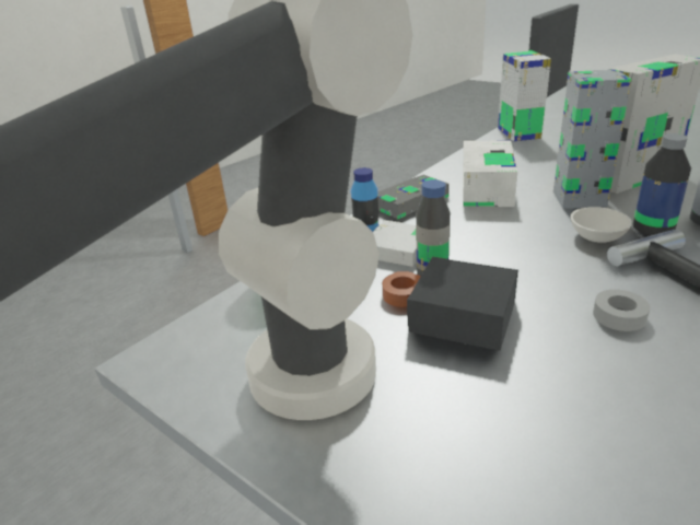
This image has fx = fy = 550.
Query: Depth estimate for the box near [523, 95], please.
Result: 1160 mm
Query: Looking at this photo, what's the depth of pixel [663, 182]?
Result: 772 mm
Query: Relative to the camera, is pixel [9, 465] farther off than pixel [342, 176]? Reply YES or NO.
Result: YES
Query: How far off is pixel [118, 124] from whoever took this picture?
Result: 314 mm
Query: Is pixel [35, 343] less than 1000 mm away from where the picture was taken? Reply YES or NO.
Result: NO
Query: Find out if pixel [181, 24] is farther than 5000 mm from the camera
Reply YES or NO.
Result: NO
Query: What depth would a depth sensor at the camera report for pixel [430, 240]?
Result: 714 mm
